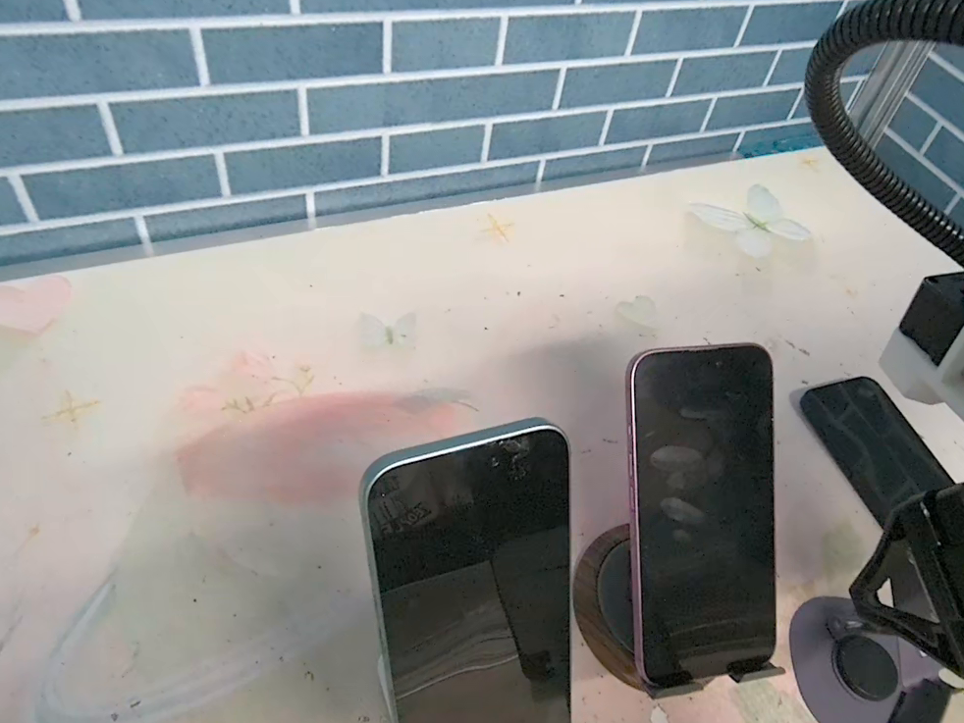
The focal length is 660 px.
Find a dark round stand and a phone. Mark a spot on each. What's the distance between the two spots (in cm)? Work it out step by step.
Dark round stand: at (856, 668), depth ≈ 36.0 cm
Phone: at (463, 500), depth ≈ 21.1 cm
Gap in the image plane ≈ 22.8 cm
Depth gap = 36.0 - 21.1 = 14.9 cm
Straight-line distance = √(gap in the image plane² + depth gap²) = √(22.8² + 14.9²) = 27.2 cm
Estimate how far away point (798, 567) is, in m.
0.403
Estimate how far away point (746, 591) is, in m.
0.310
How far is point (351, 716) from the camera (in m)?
0.312
